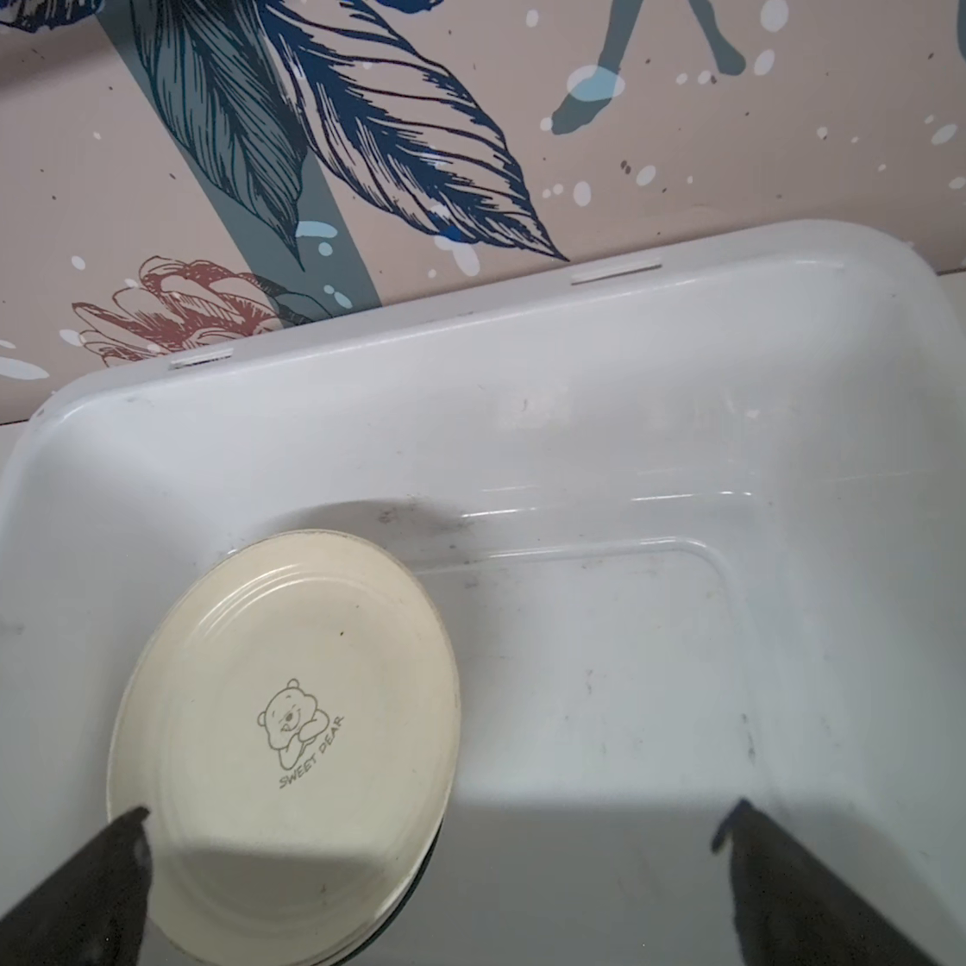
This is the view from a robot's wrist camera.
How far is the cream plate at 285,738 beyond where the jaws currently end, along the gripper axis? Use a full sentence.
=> Looking down the gripper's axis, the fingertips are behind the cream plate at 285,738 by 0.162 meters.
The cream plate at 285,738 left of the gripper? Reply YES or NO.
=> YES.
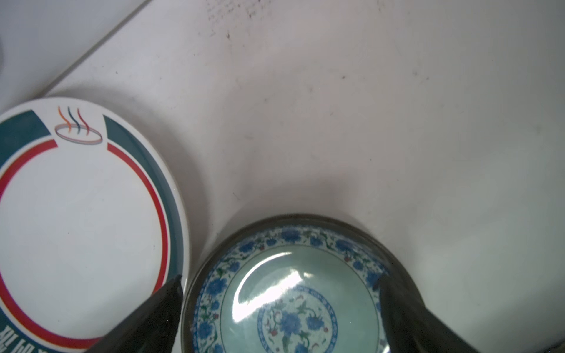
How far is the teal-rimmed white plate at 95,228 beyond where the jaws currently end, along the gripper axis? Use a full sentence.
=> Looking down the gripper's axis, the fingertips are behind the teal-rimmed white plate at 95,228 by 0.050 meters.
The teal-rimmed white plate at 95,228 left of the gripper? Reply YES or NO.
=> YES.
